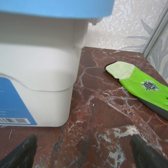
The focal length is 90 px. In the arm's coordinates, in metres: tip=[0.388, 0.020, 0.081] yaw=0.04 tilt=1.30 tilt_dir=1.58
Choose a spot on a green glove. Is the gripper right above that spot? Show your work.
Green glove: at (155, 93)
Where the gripper would land: (76, 158)
Offset right in the picture ~ 0.188 m
Offset up in the picture ~ 0.120 m
Picture right, in the arm's axes = (cos(yaw), sin(yaw)) = (cos(0.04), sin(0.04)) = (0.999, 0.040)
Picture up, in the arm's axes = (-sin(yaw), cos(yaw)) = (-0.040, 0.999)
Move = offset right * picture right + offset up * picture up = 0.188 * (0.999, 0.040) + 0.120 * (-0.040, 0.999) = (0.183, 0.127) m
Target = tip + move = (0.388, 0.020) + (0.183, 0.127) = (0.571, 0.147) m
Length of the move = sqrt(0.183**2 + 0.127**2) = 0.223 m
Lined up (within 0.02 m)? 0.223 >= 0.02, so no
